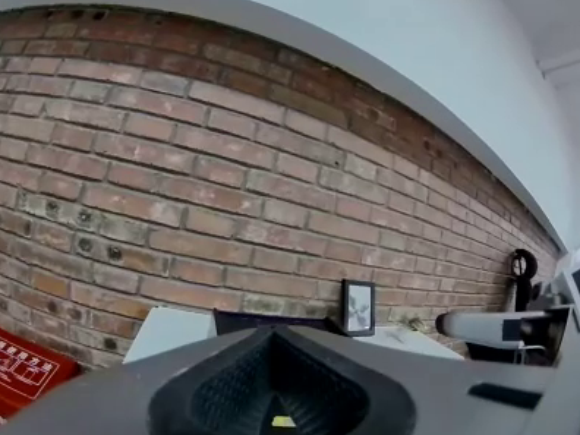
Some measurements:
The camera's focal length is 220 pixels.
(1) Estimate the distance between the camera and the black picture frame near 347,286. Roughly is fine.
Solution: The black picture frame near 347,286 has a depth from the camera of 56 cm.
